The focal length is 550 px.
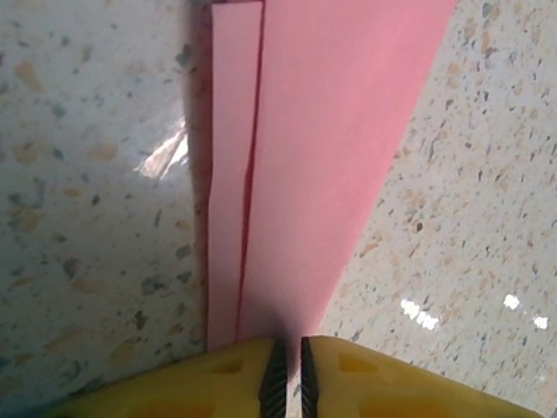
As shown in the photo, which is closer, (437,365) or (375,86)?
(375,86)

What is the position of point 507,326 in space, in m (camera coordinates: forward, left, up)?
(0.167, -0.069, -0.035)

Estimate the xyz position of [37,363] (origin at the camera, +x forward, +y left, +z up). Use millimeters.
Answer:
(66, 29, -18)

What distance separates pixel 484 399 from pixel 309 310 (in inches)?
1.29

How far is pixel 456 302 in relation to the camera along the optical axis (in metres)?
0.138

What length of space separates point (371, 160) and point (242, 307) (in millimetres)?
32

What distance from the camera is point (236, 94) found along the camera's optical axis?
68 mm

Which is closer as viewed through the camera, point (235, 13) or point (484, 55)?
point (235, 13)

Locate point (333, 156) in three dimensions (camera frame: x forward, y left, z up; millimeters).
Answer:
(84, -8, 8)

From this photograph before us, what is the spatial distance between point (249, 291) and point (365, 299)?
0.111 feet

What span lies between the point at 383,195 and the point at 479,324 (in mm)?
72

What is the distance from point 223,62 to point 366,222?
0.046 meters

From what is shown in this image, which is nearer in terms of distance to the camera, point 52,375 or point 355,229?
point 52,375

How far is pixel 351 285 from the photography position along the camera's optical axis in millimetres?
104

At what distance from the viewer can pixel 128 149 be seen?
2.50 inches

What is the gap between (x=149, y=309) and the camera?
0.244 ft

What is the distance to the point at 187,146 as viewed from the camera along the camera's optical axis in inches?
2.71

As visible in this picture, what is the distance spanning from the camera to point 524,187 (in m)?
0.140

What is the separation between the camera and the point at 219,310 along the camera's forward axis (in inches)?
3.22

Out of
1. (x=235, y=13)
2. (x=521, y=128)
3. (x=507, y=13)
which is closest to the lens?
(x=235, y=13)

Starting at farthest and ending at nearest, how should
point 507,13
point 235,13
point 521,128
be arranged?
point 521,128
point 507,13
point 235,13

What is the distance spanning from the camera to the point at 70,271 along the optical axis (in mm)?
65

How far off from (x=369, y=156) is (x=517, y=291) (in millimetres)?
97
